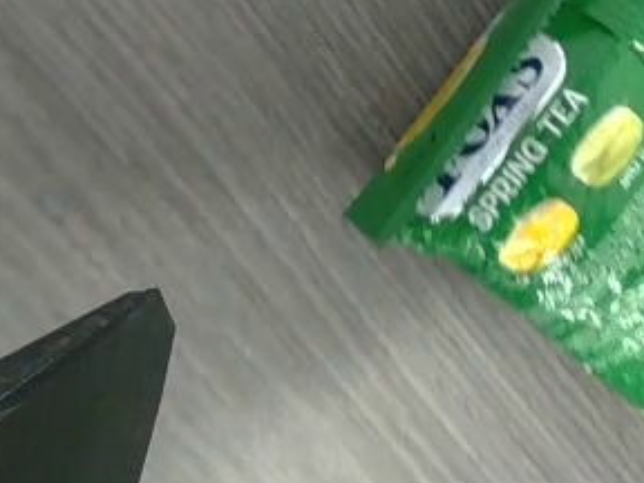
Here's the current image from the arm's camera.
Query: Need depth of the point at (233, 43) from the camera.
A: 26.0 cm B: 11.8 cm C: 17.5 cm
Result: C
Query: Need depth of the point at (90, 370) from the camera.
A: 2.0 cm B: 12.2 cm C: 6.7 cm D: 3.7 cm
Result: B
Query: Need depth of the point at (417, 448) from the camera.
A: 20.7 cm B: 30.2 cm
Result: A
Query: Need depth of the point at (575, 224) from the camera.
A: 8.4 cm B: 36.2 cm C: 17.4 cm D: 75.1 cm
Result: C
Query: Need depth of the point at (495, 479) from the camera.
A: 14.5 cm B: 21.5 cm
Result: B
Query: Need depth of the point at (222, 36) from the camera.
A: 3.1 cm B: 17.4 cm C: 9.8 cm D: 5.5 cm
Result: B
